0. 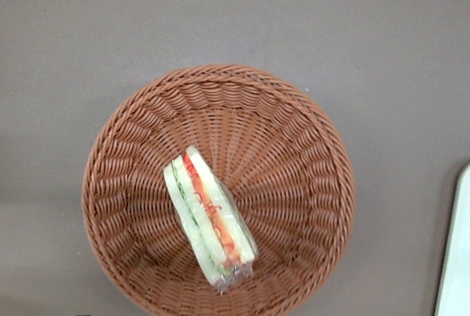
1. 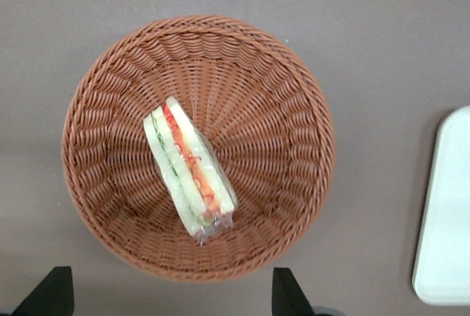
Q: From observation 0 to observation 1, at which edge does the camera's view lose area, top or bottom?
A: top
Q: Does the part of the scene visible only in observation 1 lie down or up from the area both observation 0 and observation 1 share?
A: down
